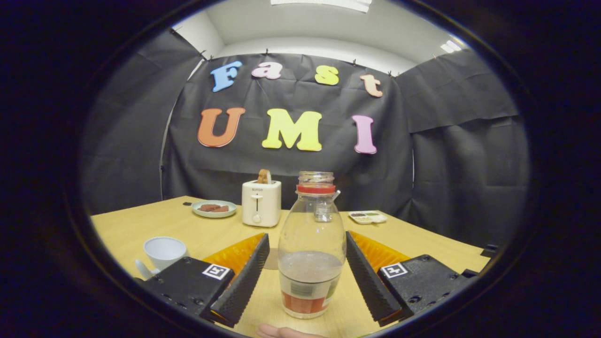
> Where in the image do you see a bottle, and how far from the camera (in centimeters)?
(x=311, y=244), 10.0cm
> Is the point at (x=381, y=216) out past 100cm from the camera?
nope
